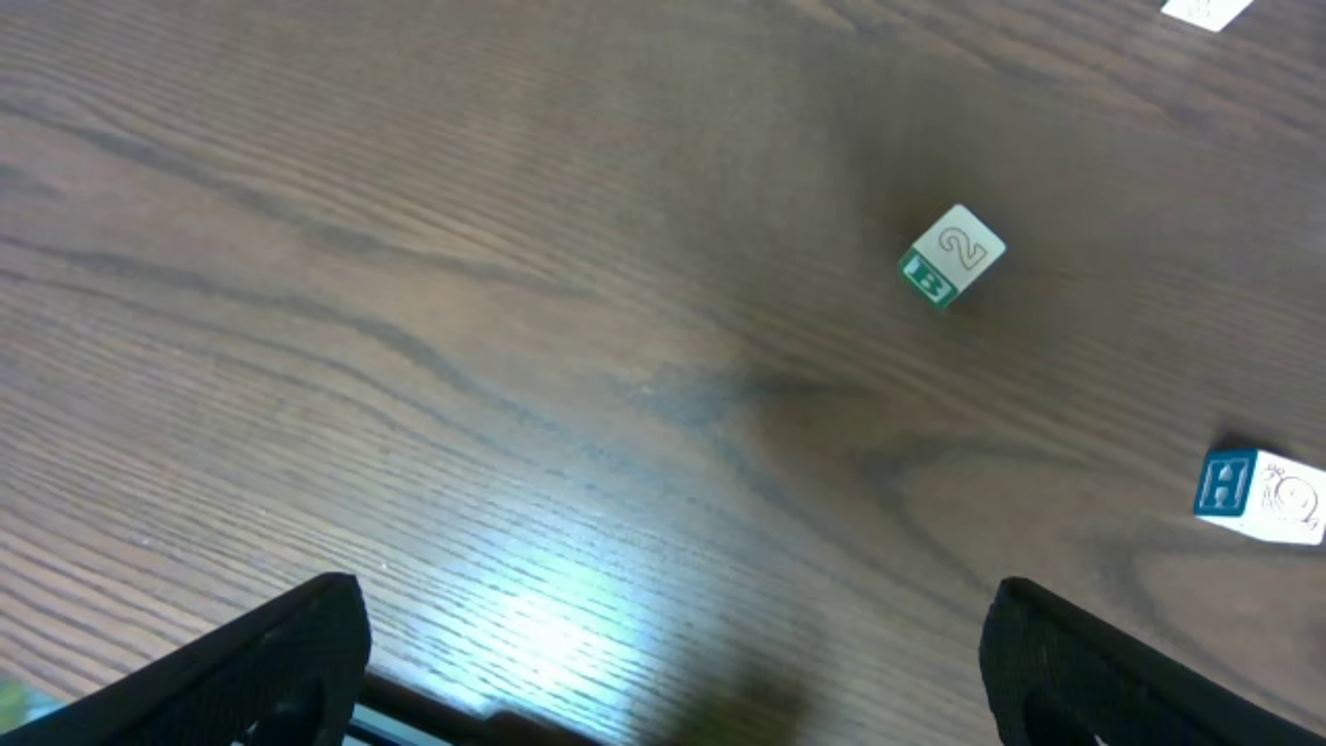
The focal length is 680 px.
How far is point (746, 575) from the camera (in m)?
0.306
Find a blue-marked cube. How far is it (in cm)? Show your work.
Position in the image: (1260, 494)
Edges: (1254, 536), (1277, 454)
Size in the image = sqrt((1277 - 1254)^2 + (536 - 454)^2) = 85 px
Physical size ≈ 3.5 cm
Depth = focal length * physical size / size in the image = 680 * 3.5 / 85 = 28.0 cm
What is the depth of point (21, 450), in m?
0.337
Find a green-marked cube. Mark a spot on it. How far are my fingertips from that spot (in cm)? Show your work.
Where the fingertips would meet: pixel (660, 612), depth ≈ 9.5 cm
Green-marked cube: pixel (954, 257), depth ≈ 29.5 cm
Ahead = object depth - fingertip depth = 29.5 - 9.5 = 20.0 cm
Right of the fingertips ≈ 12.7 cm
Down from the fingertips ≈ -8.5 cm
Total distance = sqrt(ahead^2 + right^2 + down^2) = sqrt(20.0^2 + 12.7^2 + (-8.5)^2) = 25.2 cm
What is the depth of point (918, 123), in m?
0.339
